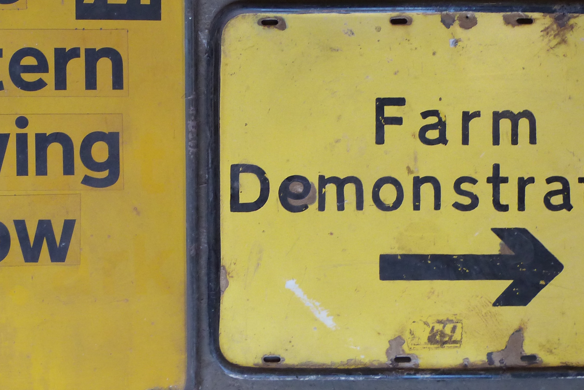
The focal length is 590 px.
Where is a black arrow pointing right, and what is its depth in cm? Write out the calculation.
Pixel: (483, 267)
Edge pixels: (378, 267), (563, 267)
Span in pixels = 563 - 378 = 185 px
True span ~ 28.1 cm
Distance from the camera = focal length * true span / span in pixels = 590 * 28.1 / 185 = 89.6 cm
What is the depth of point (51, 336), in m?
0.900
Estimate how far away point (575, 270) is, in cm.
89.8
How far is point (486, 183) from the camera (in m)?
0.894
